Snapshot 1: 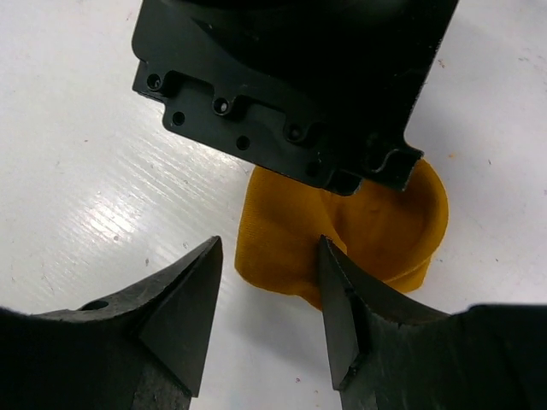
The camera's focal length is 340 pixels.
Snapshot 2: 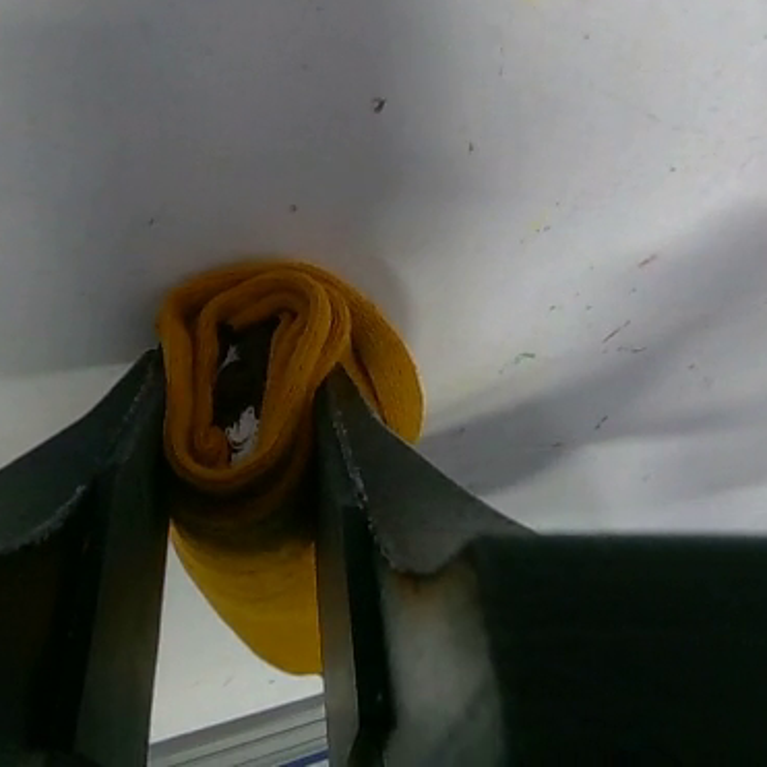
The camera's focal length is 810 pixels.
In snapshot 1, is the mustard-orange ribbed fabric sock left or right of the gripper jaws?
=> Right
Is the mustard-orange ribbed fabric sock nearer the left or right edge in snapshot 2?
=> Left
